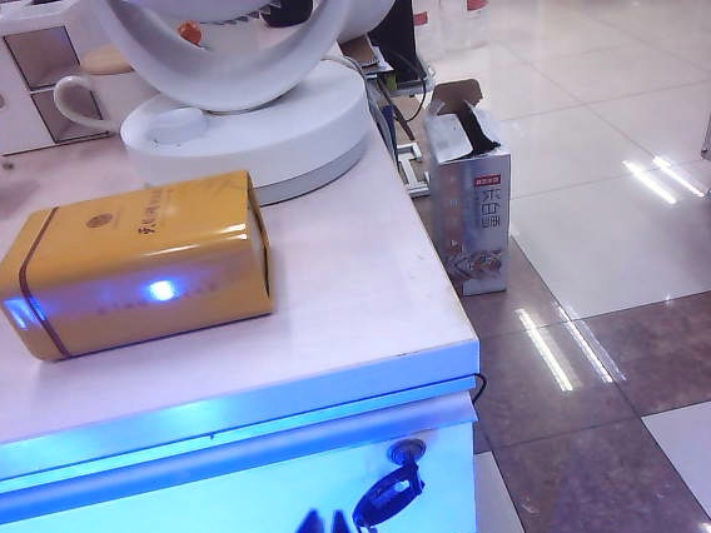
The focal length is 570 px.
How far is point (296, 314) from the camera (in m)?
0.331
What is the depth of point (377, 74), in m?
1.483
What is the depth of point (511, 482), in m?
1.070
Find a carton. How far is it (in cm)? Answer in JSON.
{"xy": [468, 162], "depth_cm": 125.0}
